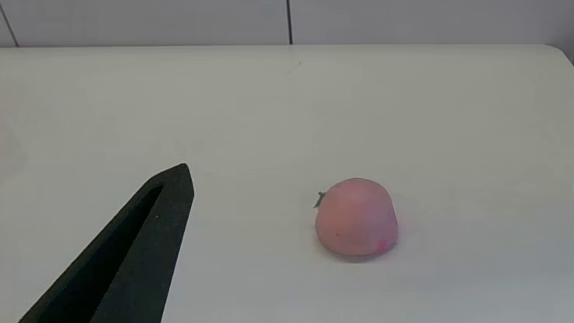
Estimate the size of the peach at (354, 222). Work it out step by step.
True size ≈ 5.9 cm
Endpoints: (343, 180), (365, 259)
Size in pixels = √((365 - 343)² + (259 - 180)²) = 82 px
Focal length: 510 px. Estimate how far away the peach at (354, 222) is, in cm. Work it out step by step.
Distance = focal length × true size / size in pixels = 510 × 5.9 / 82 = 36.7 cm
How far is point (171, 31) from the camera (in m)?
0.687
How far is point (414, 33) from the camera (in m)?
0.675
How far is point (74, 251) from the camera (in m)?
0.384
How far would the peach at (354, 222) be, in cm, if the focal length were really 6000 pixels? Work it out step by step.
Distance = focal length × true size / size in pixels = 6000 × 5.9 / 82 = 431.7 cm
